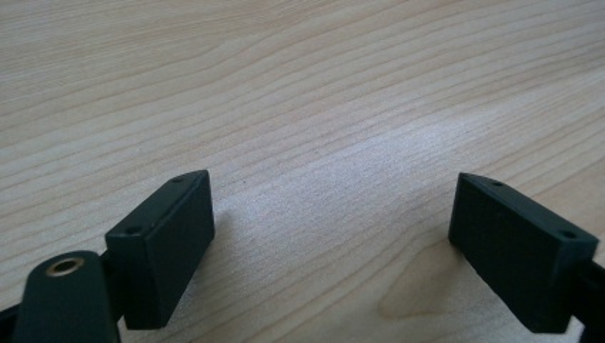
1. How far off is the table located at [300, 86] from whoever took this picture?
That's 13.8 cm.
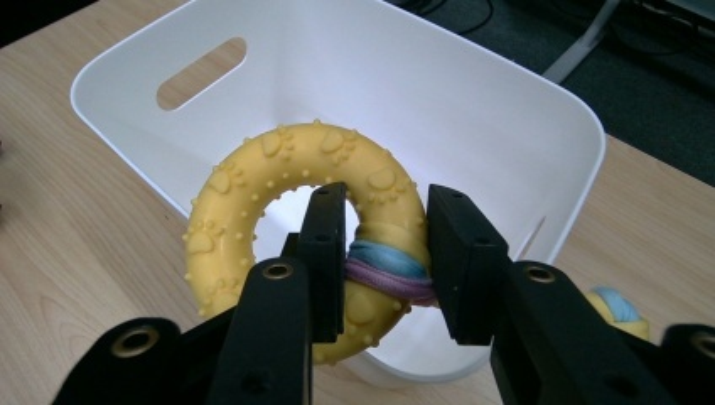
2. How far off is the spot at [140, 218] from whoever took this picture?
That's 32.3 cm.
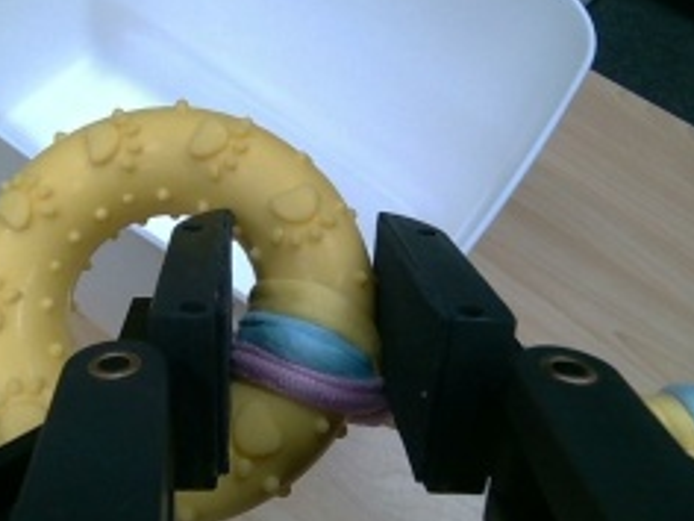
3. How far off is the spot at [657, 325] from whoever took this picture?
That's 36.5 cm.
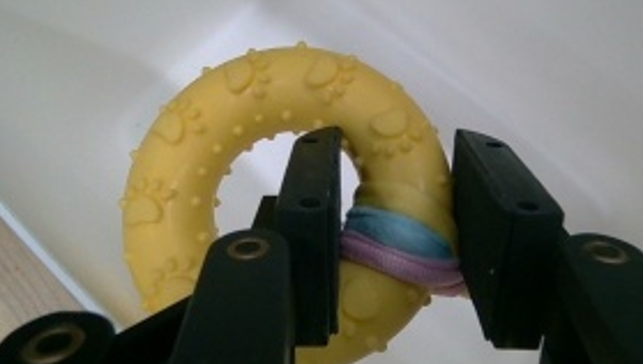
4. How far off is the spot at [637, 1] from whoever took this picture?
That's 16.6 cm.
